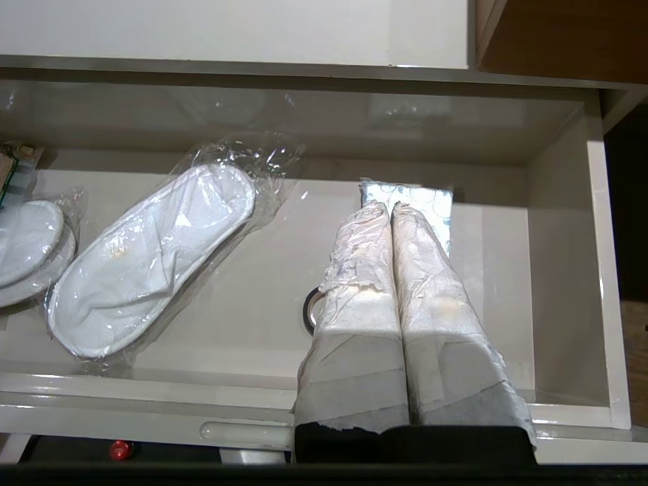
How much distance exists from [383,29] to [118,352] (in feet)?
1.42

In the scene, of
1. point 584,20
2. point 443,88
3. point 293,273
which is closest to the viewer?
point 584,20

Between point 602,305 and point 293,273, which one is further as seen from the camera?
point 293,273

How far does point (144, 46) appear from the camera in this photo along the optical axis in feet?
1.24

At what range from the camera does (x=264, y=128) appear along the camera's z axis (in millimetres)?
486

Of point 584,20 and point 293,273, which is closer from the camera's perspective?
point 584,20

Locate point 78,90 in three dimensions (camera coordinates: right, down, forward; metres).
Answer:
(-0.236, -0.147, 0.435)

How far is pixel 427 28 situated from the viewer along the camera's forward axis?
360 millimetres

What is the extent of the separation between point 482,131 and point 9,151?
1.869 feet

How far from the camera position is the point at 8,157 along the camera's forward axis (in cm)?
55.6

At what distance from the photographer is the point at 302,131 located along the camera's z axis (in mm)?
488

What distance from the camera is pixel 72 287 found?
492 millimetres

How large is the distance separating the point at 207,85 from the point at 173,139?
14.5 centimetres

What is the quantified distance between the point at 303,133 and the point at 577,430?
38.4 cm

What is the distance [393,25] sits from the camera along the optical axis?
0.36 m

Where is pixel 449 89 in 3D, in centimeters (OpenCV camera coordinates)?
(11.4, -13.8, 38.4)

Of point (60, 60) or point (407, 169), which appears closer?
point (60, 60)

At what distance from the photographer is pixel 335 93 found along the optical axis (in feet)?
1.30

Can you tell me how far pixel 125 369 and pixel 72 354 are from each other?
57mm

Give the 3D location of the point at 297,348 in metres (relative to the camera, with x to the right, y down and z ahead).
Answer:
(-0.030, 0.123, 0.511)

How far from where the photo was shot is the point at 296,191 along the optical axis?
0.56m

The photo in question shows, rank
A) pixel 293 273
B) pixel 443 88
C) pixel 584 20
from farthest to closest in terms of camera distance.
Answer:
pixel 293 273
pixel 443 88
pixel 584 20

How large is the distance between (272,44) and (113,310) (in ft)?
1.06
